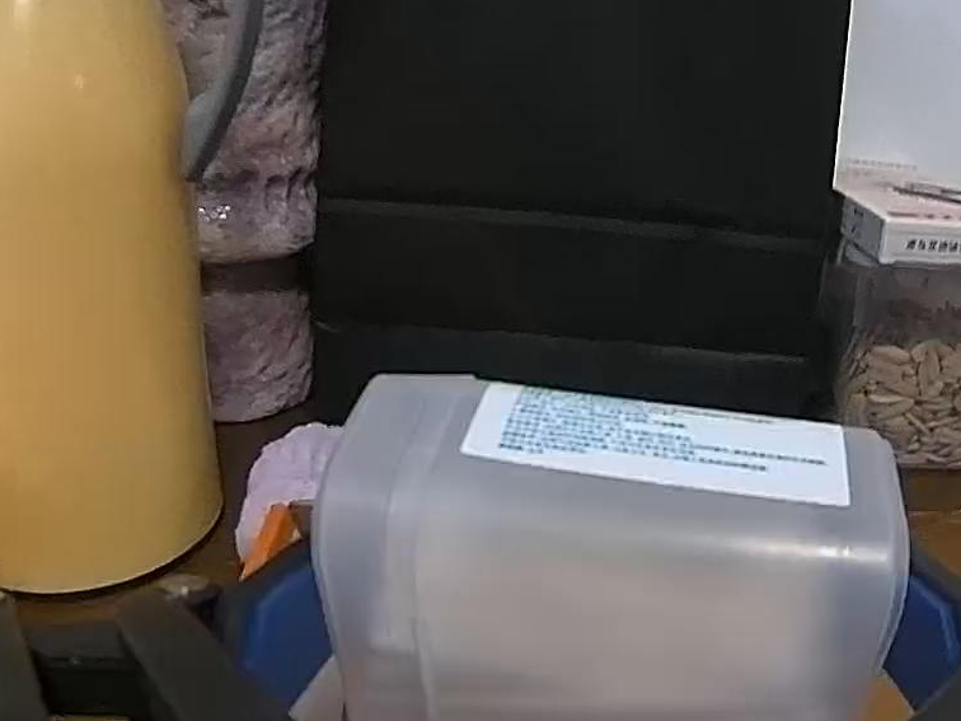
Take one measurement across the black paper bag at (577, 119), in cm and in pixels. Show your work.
Actual size ~ 25.0 cm
Edges: (319, 104), (838, 135)
Apparent size = sqrt((838 - 319)**2 + (135 - 104)**2) = 520 px
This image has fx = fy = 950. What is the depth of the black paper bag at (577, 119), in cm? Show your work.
Distance from the camera = focal length * actual size / apparent size = 950 * 25.0 / 520 = 45.7 cm
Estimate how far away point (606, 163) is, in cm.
44.6
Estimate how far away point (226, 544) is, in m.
0.37
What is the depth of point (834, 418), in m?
0.49
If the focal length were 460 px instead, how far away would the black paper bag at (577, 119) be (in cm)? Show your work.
Distance from the camera = focal length * actual size / apparent size = 460 * 25.0 / 520 = 22.1 cm
